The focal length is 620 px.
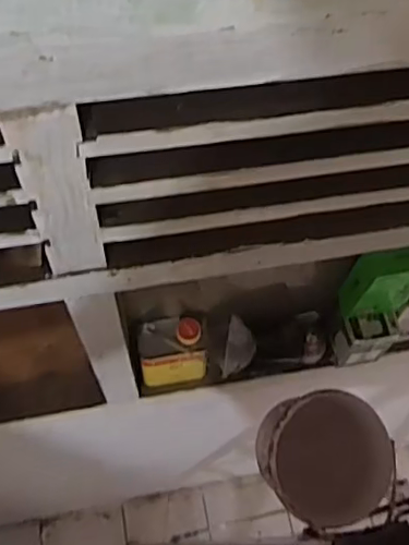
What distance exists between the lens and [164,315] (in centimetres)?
104.6

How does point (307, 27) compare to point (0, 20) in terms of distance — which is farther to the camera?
point (307, 27)

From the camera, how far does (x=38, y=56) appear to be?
35.6 centimetres

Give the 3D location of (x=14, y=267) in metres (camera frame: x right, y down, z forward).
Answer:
(-0.191, -0.006, 0.634)

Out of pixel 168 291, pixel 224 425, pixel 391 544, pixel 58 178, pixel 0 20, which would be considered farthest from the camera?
pixel 224 425

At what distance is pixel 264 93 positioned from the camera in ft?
1.509

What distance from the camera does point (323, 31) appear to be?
37.5 centimetres

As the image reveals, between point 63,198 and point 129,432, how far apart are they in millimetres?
2328

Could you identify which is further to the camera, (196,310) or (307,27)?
(196,310)

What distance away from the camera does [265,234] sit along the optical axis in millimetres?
629

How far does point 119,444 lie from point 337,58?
250.9 cm

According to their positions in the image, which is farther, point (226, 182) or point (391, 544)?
point (391, 544)

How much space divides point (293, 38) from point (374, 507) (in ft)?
2.489

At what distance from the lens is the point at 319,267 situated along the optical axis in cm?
119.3

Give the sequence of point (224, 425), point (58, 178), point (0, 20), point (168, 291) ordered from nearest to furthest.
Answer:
point (0, 20) → point (58, 178) → point (168, 291) → point (224, 425)

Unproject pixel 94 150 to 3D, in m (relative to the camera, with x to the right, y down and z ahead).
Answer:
(-0.082, -0.091, 0.459)

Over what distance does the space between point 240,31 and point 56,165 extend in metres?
0.182

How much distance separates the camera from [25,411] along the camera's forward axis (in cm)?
118.6

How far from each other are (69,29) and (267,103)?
0.176 m

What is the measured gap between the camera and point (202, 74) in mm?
395

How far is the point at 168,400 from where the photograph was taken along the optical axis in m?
2.676

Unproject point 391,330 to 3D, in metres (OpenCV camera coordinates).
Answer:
(0.316, 0.097, 1.067)

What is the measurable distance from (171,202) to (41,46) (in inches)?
9.79
